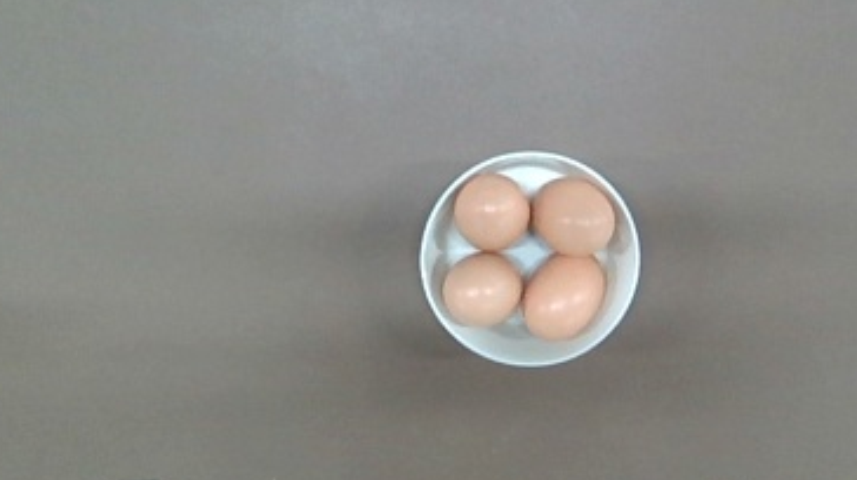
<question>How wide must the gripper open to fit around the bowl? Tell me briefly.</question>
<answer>For the bowl, the width is 0.122 meters.</answer>
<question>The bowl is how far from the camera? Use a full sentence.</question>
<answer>Looking through the camera, the bowl is about 0.514 meters away.</answer>
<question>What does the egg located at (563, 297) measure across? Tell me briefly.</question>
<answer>The egg located at (563, 297) measures 0.040 meters across.</answer>
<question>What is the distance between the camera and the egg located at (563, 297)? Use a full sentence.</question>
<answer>The z-distance from the camera to the egg located at (563, 297) is 0.501 meters.</answer>
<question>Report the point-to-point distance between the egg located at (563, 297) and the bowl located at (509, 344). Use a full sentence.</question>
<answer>The real-world distance between the egg located at (563, 297) and the bowl located at (509, 344) is approximately 0.043 meters.</answer>
